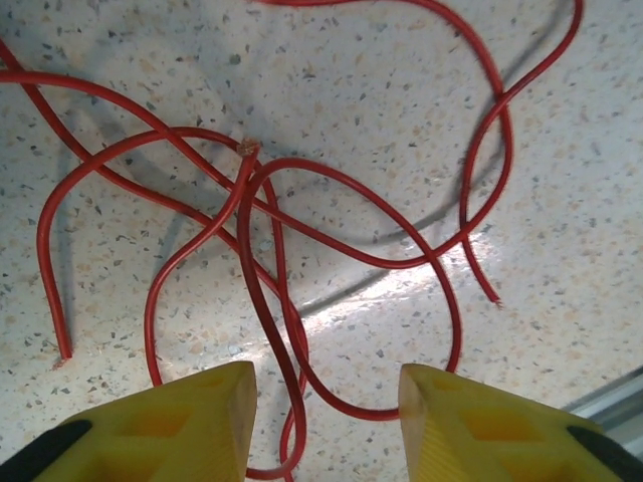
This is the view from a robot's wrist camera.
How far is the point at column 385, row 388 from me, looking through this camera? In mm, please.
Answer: 160 mm.
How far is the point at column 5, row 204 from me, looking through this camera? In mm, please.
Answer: 123 mm.
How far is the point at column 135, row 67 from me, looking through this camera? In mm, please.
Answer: 121 mm.
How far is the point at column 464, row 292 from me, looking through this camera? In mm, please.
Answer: 157 mm.
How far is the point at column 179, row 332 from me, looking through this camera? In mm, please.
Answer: 141 mm.
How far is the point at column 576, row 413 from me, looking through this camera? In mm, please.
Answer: 179 mm.
